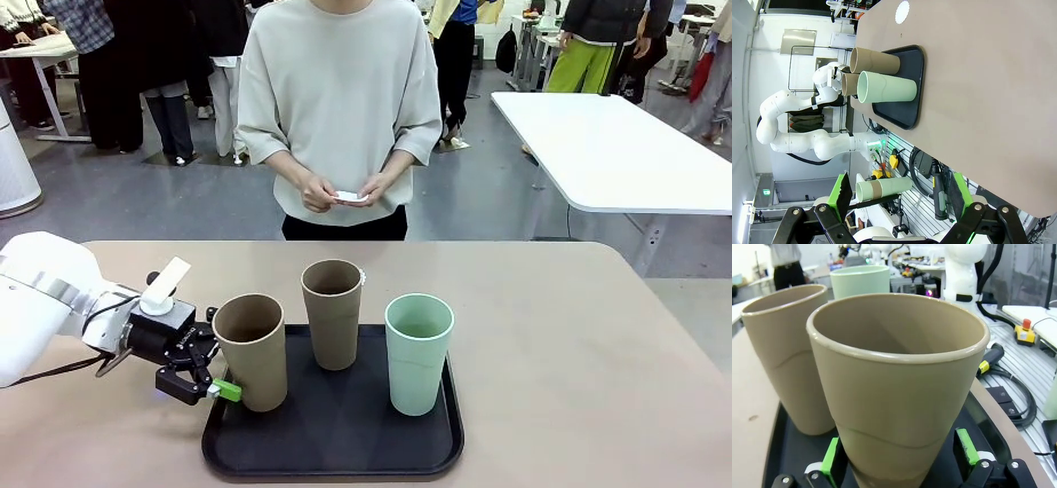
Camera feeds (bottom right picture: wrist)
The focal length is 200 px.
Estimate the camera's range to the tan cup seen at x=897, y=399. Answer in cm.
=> Its depth is about 6.7 centimetres.
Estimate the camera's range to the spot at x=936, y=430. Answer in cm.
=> Its depth is about 9.0 centimetres.
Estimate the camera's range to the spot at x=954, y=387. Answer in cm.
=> Its depth is about 7.0 centimetres.
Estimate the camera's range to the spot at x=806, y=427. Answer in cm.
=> Its depth is about 20.9 centimetres.
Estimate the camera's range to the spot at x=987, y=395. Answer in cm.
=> Its depth is about 27.2 centimetres.
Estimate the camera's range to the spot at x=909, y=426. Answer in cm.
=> Its depth is about 8.0 centimetres.
